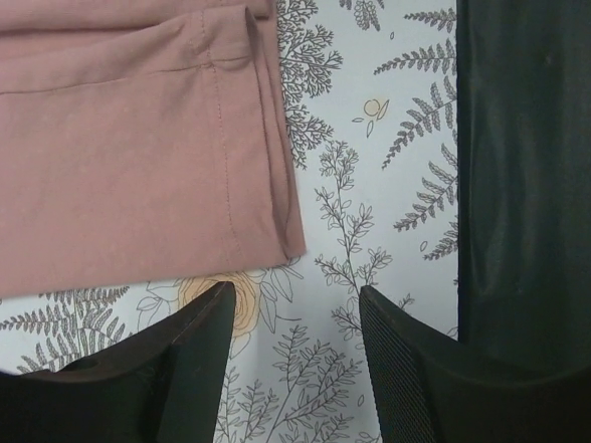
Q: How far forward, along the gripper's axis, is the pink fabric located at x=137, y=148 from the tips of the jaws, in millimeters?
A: 73
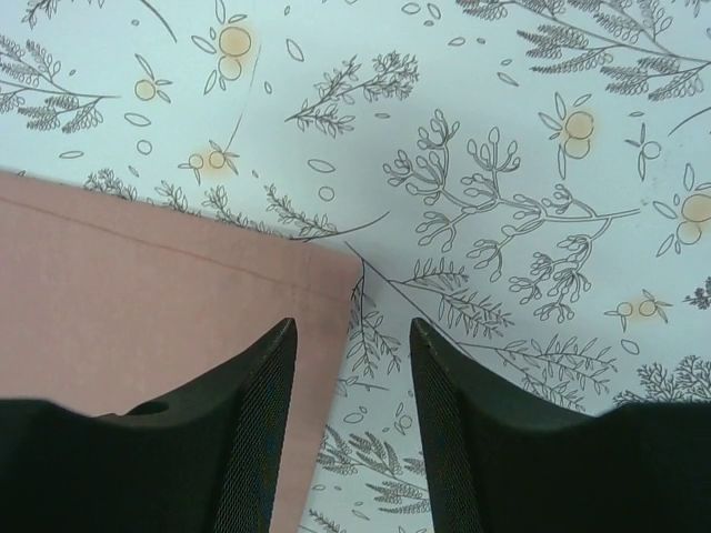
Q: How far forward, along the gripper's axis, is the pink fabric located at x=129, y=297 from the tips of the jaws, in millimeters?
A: 35
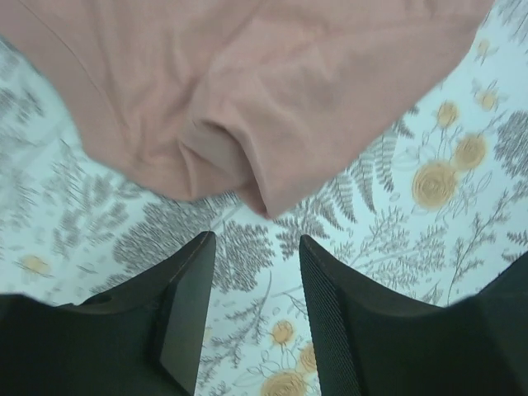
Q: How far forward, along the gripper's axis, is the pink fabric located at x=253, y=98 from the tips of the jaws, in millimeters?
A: 66
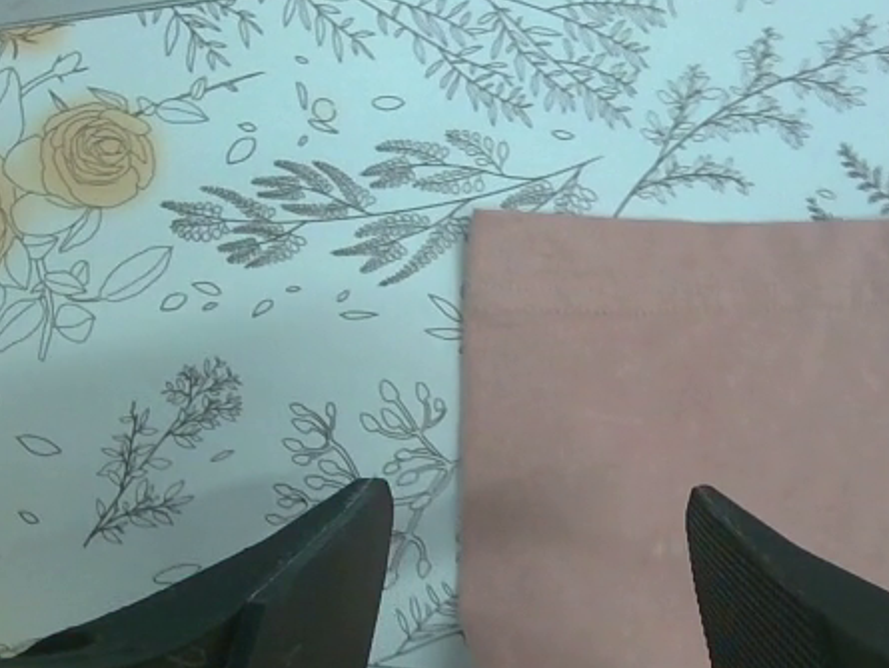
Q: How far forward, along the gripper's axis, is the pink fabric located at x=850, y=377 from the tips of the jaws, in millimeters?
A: 72
